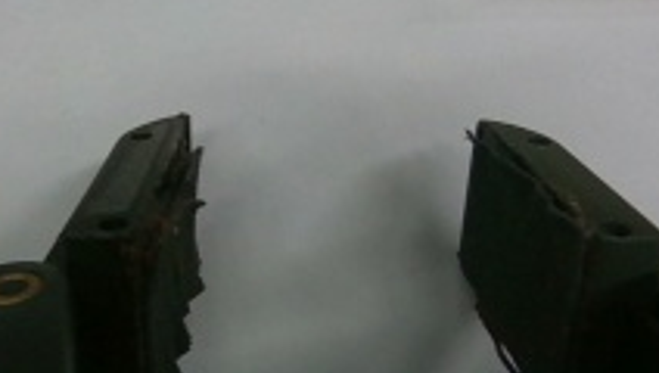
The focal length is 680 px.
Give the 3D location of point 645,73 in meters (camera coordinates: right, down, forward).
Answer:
(0.067, -0.025, 0.150)

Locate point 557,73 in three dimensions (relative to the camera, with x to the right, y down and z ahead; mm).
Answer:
(48, -24, 148)

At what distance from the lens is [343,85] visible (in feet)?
0.462

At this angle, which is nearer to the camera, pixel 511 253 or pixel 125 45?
pixel 511 253

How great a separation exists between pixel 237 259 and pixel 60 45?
0.061 m

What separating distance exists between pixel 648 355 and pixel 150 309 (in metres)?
0.053

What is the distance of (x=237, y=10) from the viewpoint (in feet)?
0.479

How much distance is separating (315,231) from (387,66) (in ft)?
0.134

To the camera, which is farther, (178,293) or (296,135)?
(296,135)

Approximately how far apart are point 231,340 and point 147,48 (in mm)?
64

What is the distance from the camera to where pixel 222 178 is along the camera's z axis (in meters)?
0.129

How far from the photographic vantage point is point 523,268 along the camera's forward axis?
0.282 feet

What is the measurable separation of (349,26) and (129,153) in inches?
2.88

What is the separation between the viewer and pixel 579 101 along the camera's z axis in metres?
0.145

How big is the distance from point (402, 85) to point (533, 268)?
0.067m

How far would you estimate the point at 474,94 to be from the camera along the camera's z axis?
14.3 cm

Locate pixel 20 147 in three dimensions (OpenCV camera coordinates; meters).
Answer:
(-0.061, -0.008, 0.127)

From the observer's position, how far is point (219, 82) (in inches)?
5.42

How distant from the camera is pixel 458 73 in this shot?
14.5 centimetres

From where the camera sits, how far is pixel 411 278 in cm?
12.5

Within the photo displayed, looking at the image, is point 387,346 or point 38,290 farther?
point 387,346
